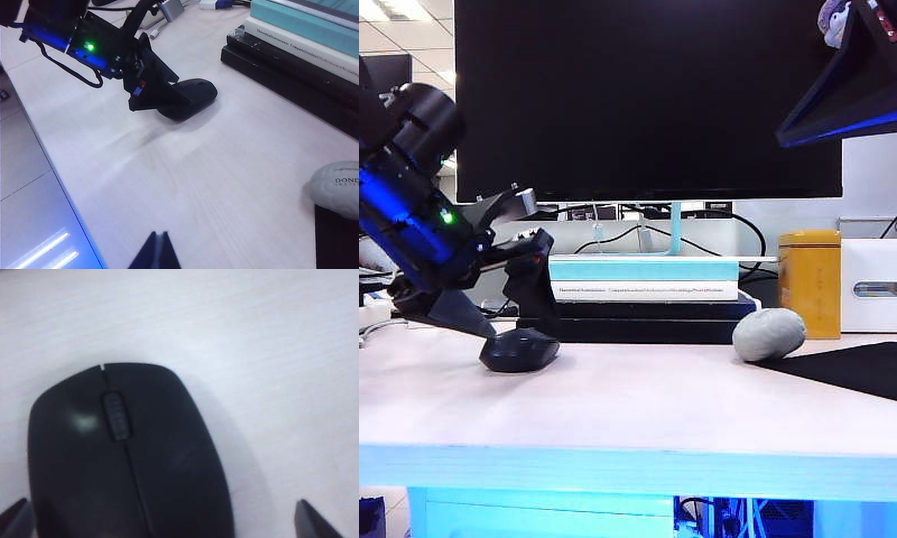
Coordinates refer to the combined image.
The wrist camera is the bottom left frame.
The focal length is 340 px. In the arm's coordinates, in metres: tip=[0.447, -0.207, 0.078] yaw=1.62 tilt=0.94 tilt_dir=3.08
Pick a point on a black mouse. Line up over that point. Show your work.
Black mouse: pixel (130, 461)
Spot straight below the gripper: (159, 506)
Gap right in the picture ≈ -0.010 m
Gap up in the picture ≈ 0.014 m
Picture right, in the arm's axes = (cos(yaw), sin(yaw)) = (cos(1.62), sin(1.62)) = (-0.049, 0.999)
Picture up, in the arm's axes = (-sin(yaw), cos(yaw)) = (-0.999, -0.049)
Move = gap right × picture right + gap up × picture up = -0.010 × (-0.049, 0.999) + 0.014 × (-0.999, -0.049) = (-0.013, -0.011) m
Goal = tip + move = (0.447, -0.207) + (-0.013, -0.011) = (0.434, -0.218) m
Distance to move = √((-0.013)² + (-0.011)²) = 0.017 m
Lined up already (within 0.02 m)? 0.017 < 0.02, so yes
